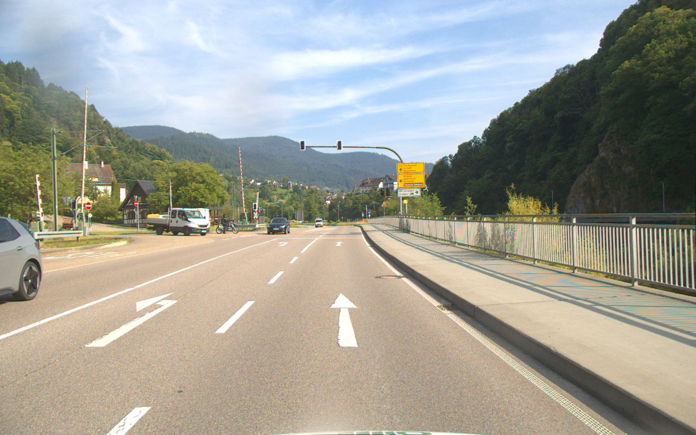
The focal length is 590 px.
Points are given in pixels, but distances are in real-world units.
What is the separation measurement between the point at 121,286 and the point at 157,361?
25.8 ft

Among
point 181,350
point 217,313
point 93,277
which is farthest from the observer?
point 93,277

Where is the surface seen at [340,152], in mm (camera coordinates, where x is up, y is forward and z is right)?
(4730, 46992, -1084)

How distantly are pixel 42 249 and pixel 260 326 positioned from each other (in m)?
5.45

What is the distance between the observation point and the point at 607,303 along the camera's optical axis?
336 inches

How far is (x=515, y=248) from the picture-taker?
1656 cm

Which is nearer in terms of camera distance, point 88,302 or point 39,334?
point 39,334

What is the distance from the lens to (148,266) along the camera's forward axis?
18855 millimetres

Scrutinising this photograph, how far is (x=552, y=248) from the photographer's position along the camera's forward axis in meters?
13.7

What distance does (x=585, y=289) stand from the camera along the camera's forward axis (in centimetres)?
1023

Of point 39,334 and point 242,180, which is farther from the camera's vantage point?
point 242,180

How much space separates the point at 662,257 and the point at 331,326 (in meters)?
5.33

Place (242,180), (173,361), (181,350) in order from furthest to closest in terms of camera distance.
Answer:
(242,180)
(181,350)
(173,361)

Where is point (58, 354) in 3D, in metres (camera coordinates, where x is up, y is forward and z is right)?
(-1.49, 6.51, -3.28)

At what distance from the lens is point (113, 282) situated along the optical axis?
1431cm

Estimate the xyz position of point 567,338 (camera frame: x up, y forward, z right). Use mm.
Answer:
(-1335, 6608, 2418)

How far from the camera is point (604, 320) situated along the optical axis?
7420 mm

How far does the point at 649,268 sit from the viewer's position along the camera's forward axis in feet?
31.7

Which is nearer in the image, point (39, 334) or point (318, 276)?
point (39, 334)

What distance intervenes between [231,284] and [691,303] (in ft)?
31.2

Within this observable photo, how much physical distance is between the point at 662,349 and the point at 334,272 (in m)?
11.5

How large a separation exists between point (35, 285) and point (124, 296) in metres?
1.56

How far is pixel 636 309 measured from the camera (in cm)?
800
